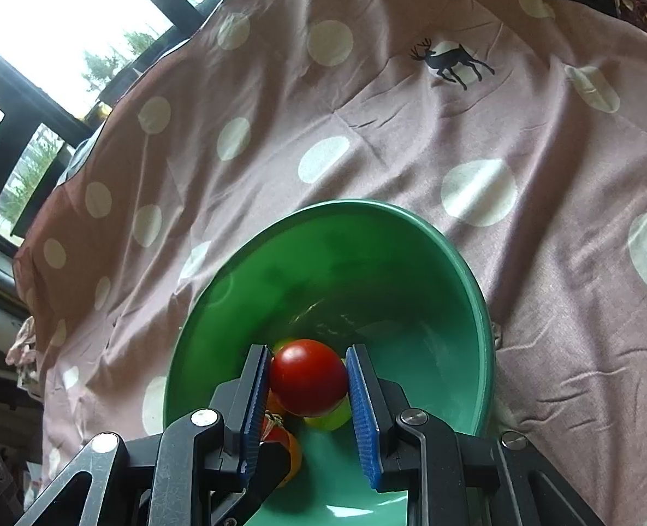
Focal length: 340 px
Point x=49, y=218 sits 54 centimeters from the camera.
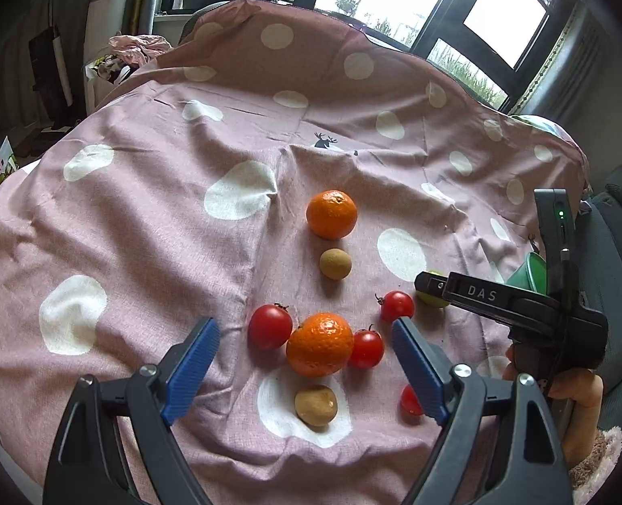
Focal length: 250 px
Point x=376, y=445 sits 11 centimeters from the camera.
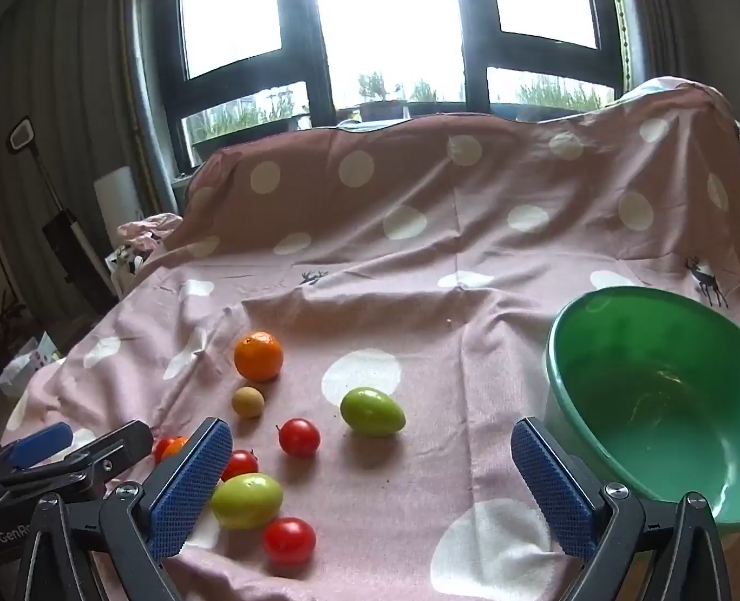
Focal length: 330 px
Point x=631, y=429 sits 18 centimeters from the camera.
